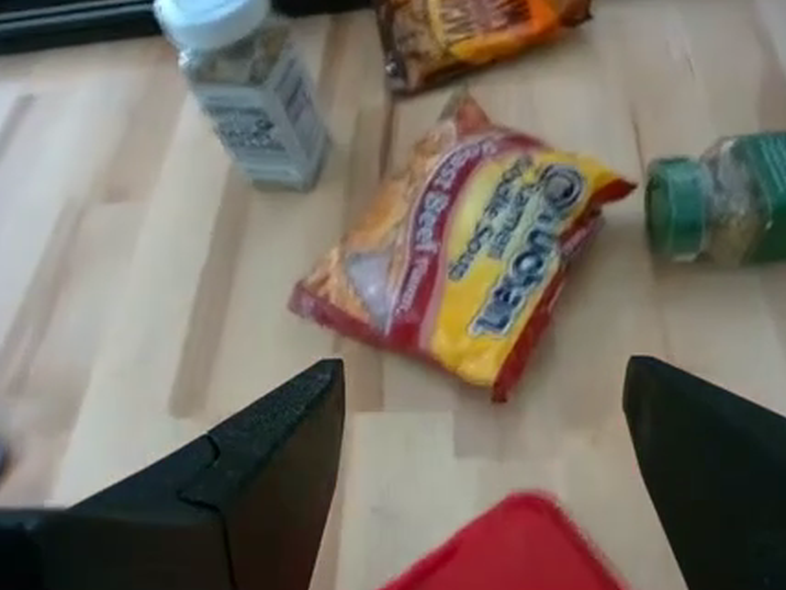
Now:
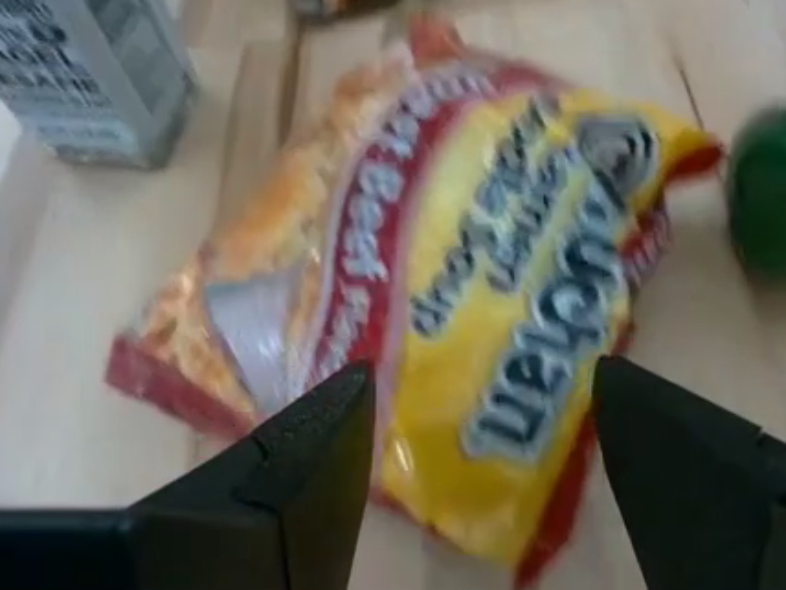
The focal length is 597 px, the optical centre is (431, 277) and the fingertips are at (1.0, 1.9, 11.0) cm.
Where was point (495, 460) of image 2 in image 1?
[484, 337]
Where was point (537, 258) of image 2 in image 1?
[512, 242]
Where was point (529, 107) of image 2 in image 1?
[515, 163]
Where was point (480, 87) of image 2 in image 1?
[489, 151]
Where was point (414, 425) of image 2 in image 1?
[447, 322]
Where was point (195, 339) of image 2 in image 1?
[339, 283]
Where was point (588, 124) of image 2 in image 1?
[547, 171]
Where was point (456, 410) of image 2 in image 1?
[467, 315]
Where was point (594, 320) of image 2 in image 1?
[539, 272]
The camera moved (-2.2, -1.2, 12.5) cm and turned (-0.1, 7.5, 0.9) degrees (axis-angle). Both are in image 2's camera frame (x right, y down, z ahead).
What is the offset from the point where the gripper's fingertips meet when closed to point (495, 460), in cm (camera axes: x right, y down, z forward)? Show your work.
Match in image 1: (484, 337)
Lens distortion: small
Corrected for the turn = (484, 337) rotated by (0.1, -7.5, -0.9) degrees = (407, 336)
Disparity in y = 336 - 460 = -124 px
Pixels from centre = 336 - 277 = 59 px
Depth = (focal length × move down - pixels from centre × move ahead) / disparity = (597 × (-1.2) - 59 × 12.5) / (-124) = (-716.4 - 737.5) / (-124) = -1453.9 / (-124) = 11.7 cm
Right of the camera = (x - centre x) × depth / focal length = (495 - 431) × 11.7 / 597 = 1.3 cm
Down from the camera = (y - centre y) × depth / focal length = (460 - 277) × 11.7 / 597 = 3.6 cm
Offset = (right, down, depth) - fingertips = (1.3, 3.6, 11.7) - (1.0, 1.9, 11.0) = (0.3, 1.7, 0.7) cm
Would the fingertips close on that exact spot? no
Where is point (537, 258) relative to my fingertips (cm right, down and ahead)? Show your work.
Match in image 1: (512, 242)
Lens distortion: small
Corrected for the turn = (512, 242) rotated by (0.1, -7.5, -0.9) degrees = (433, 241)
Disparity in x = 433 - 537 = -104 px
Pixels from centre = 433 - 431 = 2 px
Depth = (focal length × move right - pixels from centre × move ahead) / disparity = (597 × (-2.2) - 2 × 12.5) / (-104) = (-1313.4 - 25) / (-104) = -1338.4 / (-104) = 12.9 cm
Right of the camera = (x - centre x) × depth / focal length = (537 - 431) × 12.9 / 597 = 2.3 cm
Down from the camera = (y - centre y) × depth / focal length = (258 - 277) × 12.9 / 597 = -0.4 cm
Offset = (right, down, depth) - fingertips = (2.3, -0.4, 12.9) - (1.0, 1.9, 11.0) = (1.3, -2.3, 1.9) cm
Would the fingertips close on that exact spot? no
